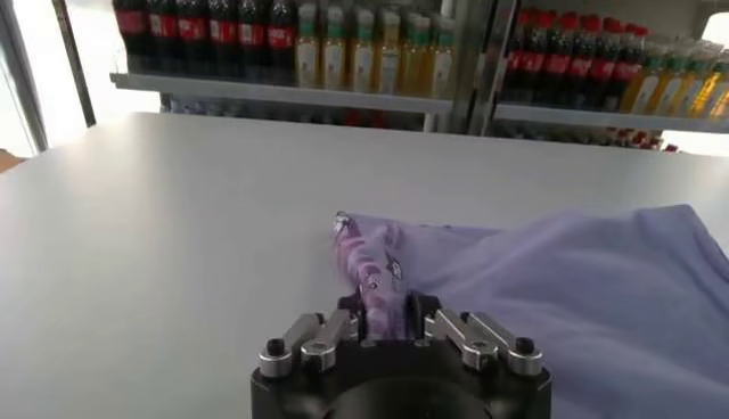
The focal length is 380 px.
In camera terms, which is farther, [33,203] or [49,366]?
[33,203]

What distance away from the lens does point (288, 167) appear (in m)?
0.404

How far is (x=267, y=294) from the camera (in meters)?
0.242

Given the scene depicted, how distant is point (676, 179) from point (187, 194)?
0.593 m

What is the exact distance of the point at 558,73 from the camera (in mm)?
1042

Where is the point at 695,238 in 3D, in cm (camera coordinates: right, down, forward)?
(25.3, 1.8, 28.5)

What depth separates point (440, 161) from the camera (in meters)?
0.462

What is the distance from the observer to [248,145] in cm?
44.2

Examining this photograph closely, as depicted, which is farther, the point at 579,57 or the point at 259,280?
the point at 579,57

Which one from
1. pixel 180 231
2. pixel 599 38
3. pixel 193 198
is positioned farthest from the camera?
pixel 599 38

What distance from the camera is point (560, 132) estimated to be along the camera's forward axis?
4.492 feet

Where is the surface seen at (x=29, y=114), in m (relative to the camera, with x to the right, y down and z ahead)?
(-1.441, -0.434, 1.600)

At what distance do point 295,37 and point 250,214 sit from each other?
78.7cm

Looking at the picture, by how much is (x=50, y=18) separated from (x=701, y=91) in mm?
2279

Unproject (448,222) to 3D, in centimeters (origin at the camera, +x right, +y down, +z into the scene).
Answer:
(7.6, 0.6, 34.2)

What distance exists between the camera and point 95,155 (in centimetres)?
38.2

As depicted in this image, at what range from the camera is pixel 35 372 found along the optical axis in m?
0.181

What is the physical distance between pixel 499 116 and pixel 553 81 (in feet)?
0.570

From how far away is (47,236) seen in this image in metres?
0.267

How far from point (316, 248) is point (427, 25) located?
0.884 metres

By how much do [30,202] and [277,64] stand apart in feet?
2.568

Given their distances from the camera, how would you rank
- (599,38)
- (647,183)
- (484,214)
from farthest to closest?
(599,38) → (647,183) → (484,214)

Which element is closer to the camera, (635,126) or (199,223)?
(199,223)
